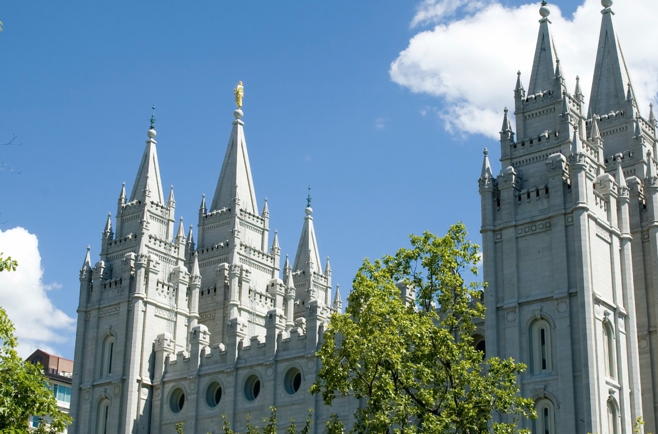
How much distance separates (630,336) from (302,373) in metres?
15.9

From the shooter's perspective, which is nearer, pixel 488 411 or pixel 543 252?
pixel 488 411

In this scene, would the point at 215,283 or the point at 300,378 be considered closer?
the point at 300,378

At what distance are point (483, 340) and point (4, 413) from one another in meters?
32.1

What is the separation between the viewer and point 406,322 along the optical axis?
2191 cm

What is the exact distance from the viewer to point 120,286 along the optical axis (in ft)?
184

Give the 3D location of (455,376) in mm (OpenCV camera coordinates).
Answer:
(2779, 3509, 22357)

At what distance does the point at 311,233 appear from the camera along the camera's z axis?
7282 centimetres

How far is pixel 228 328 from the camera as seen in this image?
56.3 m

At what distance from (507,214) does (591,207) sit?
3419 mm

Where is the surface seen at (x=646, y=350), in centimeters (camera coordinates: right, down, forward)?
(1341, 565, 4275)

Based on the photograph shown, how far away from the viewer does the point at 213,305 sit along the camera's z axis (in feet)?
197

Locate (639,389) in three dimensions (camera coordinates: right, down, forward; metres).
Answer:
(12.36, 6.88, 40.24)

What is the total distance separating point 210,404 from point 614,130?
24345mm

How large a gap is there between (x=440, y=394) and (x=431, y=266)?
292 cm

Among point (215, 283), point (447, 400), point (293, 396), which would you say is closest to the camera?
point (447, 400)

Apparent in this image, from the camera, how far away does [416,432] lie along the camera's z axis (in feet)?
69.8

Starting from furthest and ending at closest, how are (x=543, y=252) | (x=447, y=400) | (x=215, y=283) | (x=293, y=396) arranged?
(x=215, y=283) > (x=293, y=396) > (x=543, y=252) > (x=447, y=400)

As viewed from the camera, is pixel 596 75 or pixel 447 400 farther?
pixel 596 75

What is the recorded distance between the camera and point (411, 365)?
71.4 feet

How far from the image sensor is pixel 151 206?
59.1 m

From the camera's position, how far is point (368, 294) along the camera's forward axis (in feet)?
73.1

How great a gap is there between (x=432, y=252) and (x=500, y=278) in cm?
1883
